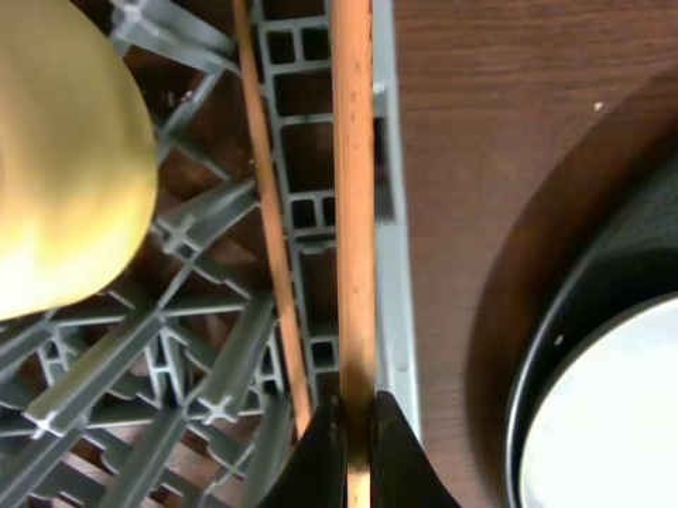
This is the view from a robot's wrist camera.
[INFO] the spot at (424, 212) z distance from camera: 213 mm
[INFO] distance from camera to the spot at (216, 257): 215 mm
[INFO] viewer distance to the spot at (500, 321): 226 mm
[INFO] range the spot at (424, 212) to the spot at (208, 281): 105 mm
[INFO] the spot at (476, 297) distance from the spot at (216, 257): 126 mm
[INFO] the spot at (24, 267) depth estimate: 133 mm
[INFO] the spot at (205, 306) / the spot at (24, 267) distance: 86 mm
[INFO] the spot at (476, 297) depth: 223 mm
